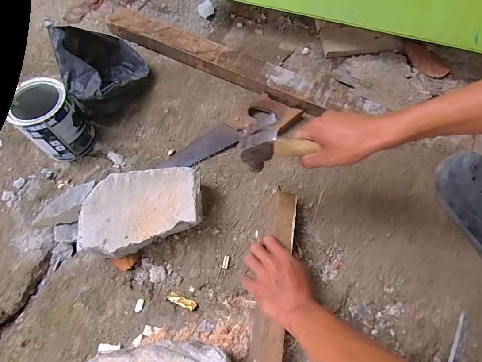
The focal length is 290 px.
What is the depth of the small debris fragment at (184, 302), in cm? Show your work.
Endpoints: (167, 295), (196, 308)
Real size ≈ 5.5 cm
Apparent size = √((196 - 167)² + (308 - 295)²) = 32 px
Distance = focal length × real size / apparent size = 290 × 5.5 / 32 = 49.8 cm
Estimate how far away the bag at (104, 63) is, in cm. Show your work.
Endpoints: (57, 64), (147, 64)
Real size ≈ 19.7 cm
Apparent size = 147 - 57 = 90 px
Distance = focal length × real size / apparent size = 290 × 19.7 / 90 = 63.5 cm
